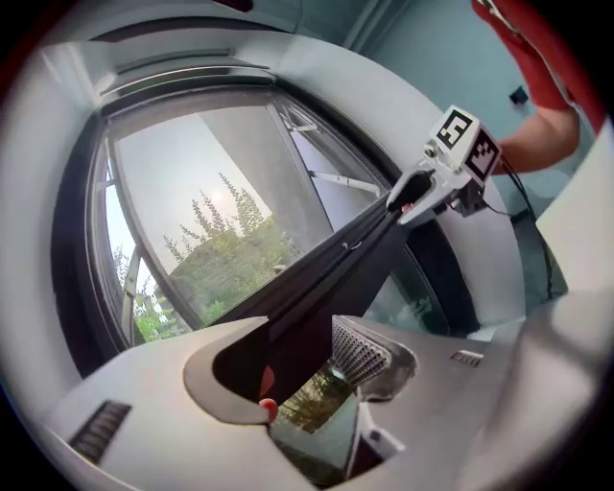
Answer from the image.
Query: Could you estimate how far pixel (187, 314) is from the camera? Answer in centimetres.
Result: 35.3 centimetres
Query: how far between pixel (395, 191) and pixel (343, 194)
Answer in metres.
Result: 0.363 metres
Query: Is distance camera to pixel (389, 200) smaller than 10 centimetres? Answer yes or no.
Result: no
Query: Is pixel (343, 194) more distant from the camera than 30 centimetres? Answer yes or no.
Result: yes
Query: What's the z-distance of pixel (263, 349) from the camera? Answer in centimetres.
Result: 9.7 centimetres
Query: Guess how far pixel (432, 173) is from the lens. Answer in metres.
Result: 0.171 metres
